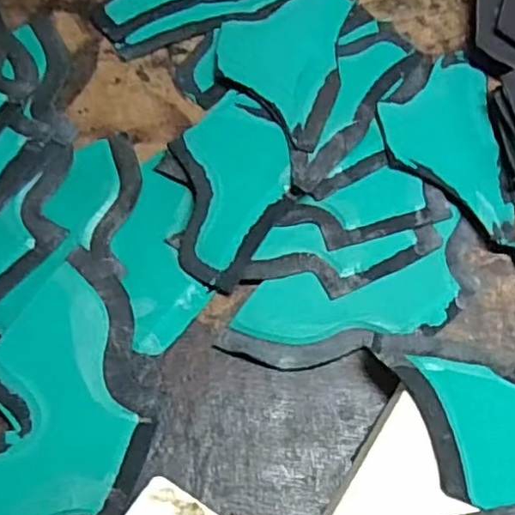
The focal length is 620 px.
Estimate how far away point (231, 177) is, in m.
0.360
